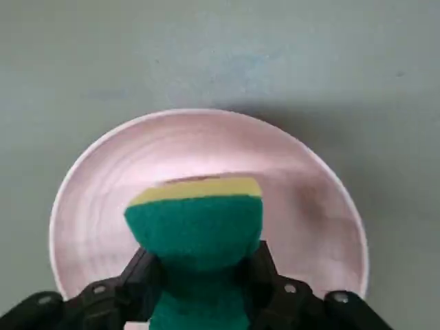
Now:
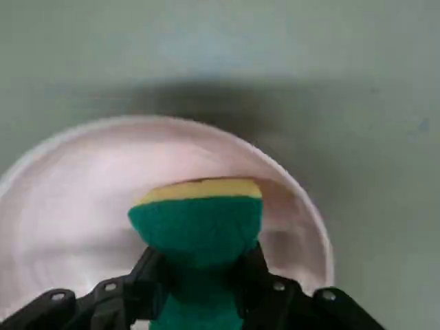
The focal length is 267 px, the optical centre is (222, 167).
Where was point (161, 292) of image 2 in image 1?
on the gripper
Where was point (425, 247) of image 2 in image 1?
out of view
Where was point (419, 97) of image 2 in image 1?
out of view
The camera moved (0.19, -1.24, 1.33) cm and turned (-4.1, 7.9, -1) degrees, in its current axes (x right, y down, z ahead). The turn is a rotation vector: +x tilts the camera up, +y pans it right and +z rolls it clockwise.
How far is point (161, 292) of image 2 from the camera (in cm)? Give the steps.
Same point in image 1: it moves with the camera, so can't triangulate
Estimated depth ≈ 11.0 cm
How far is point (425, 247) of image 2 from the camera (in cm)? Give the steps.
Same point in image 1: out of view, so can't triangulate
Estimated depth ≈ 17.1 cm
